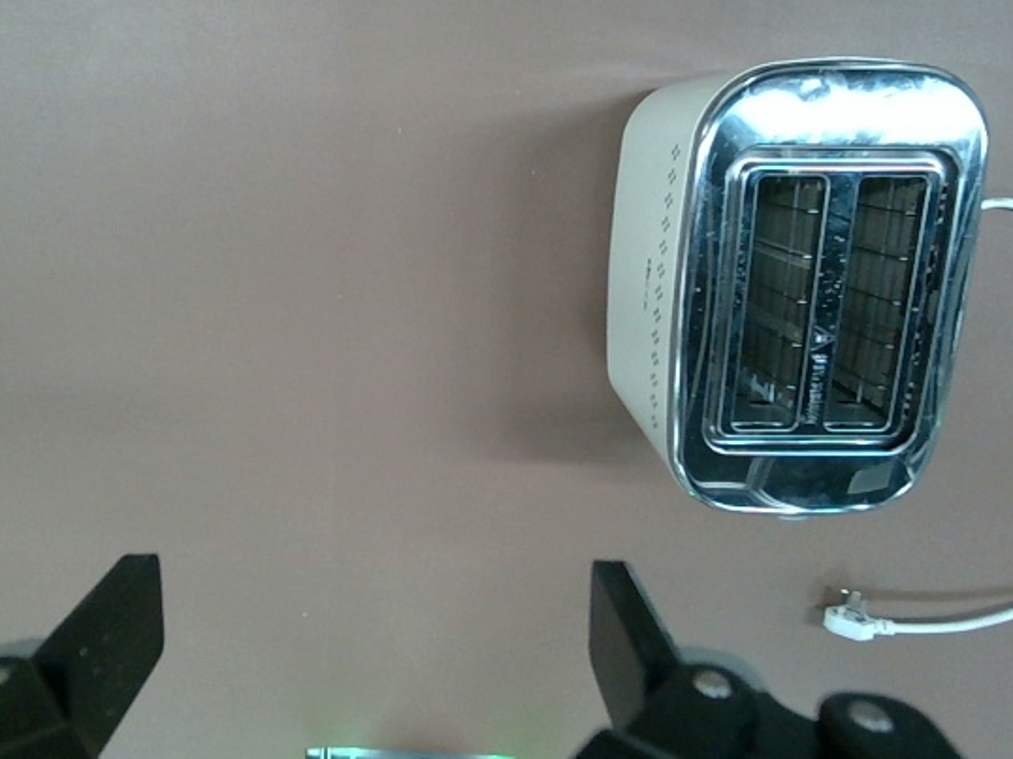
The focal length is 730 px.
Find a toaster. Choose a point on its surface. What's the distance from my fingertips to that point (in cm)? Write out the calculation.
Where the fingertips would meet: pixel (382, 575), depth ≈ 16.4 cm
Toaster: pixel (799, 198), depth ≈ 39.2 cm
Forward = object depth - fingertip depth = 39.2 - 16.4 = 22.8 cm
Right of the fingertips ≈ 21.0 cm
Down from the fingertips ≈ -12.0 cm
Total distance = √(forward² + right² + down²) = √(22.8² + 21.0² + (-12.0)²) = 33.2 cm
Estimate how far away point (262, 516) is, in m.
0.612
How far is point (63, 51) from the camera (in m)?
0.529
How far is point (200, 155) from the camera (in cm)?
54.6
